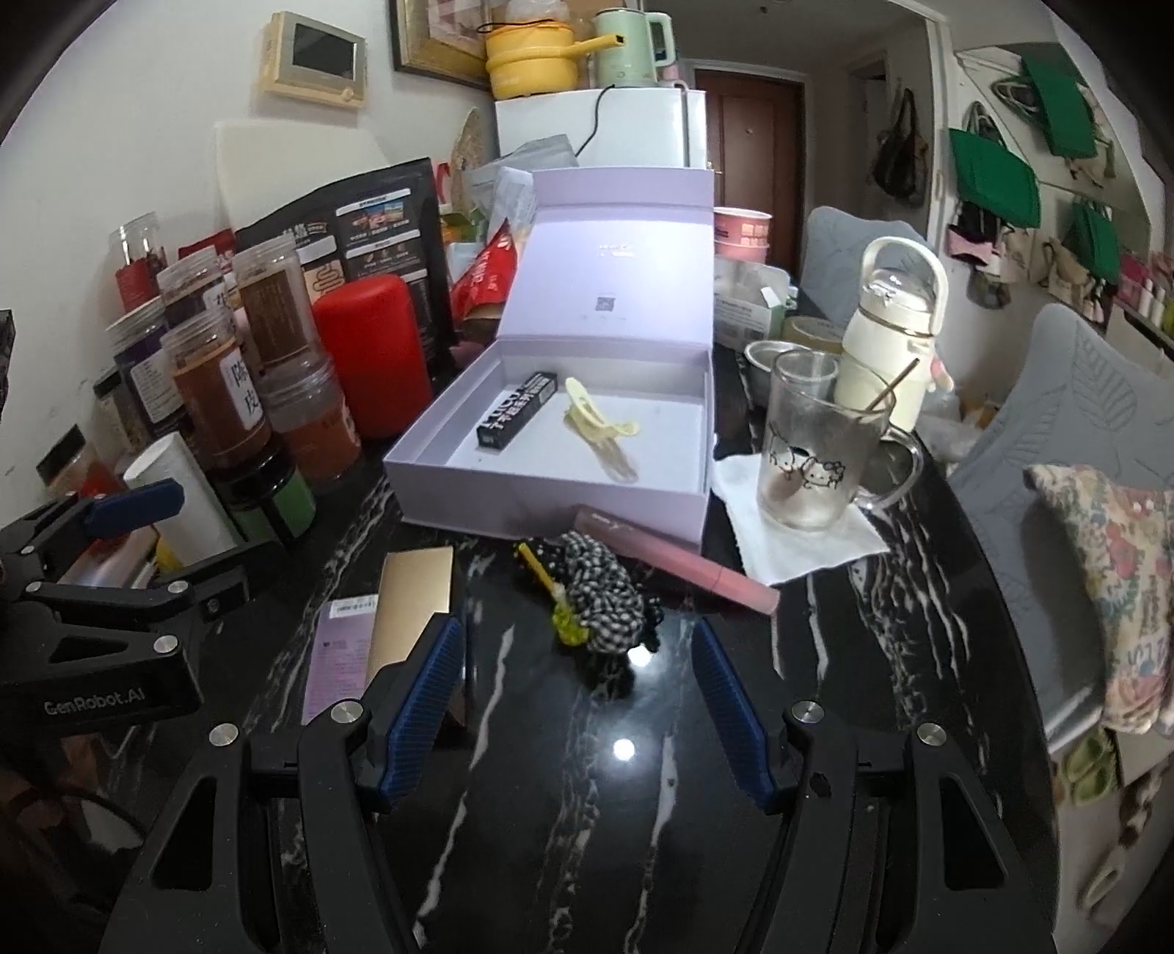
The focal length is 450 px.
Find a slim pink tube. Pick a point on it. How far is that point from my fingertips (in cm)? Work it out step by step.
Where the fingertips would meet: at (580, 625), depth ≈ 12.9 cm
Slim pink tube: at (676, 561), depth ≈ 25.3 cm
Forward = object depth − fingertip depth = 25.3 − 12.9 = 12.4 cm
Right of the fingertips ≈ 5.6 cm
Down from the fingertips ≈ -0.2 cm
Total distance = √(forward² + right² + down²) = √(12.4² + 5.6² + (-0.2)²) = 13.6 cm
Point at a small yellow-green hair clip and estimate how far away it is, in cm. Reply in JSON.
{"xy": [560, 613], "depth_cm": 23.2}
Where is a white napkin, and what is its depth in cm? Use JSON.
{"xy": [807, 539], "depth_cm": 28.5}
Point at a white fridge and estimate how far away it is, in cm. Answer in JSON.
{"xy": [624, 132], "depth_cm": 78.3}
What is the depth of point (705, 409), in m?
0.38
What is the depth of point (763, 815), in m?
0.16
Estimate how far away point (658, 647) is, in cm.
24.0
